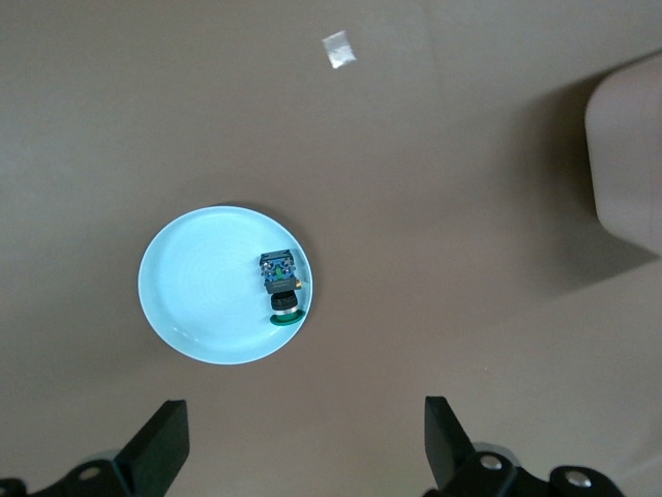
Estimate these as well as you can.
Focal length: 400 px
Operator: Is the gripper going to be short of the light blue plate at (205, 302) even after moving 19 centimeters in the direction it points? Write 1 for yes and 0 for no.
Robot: 1
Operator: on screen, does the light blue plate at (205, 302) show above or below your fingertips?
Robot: above
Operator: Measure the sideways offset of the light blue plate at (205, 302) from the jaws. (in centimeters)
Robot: 13.6 centimeters left
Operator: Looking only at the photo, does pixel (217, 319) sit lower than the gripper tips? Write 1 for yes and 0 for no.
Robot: 0
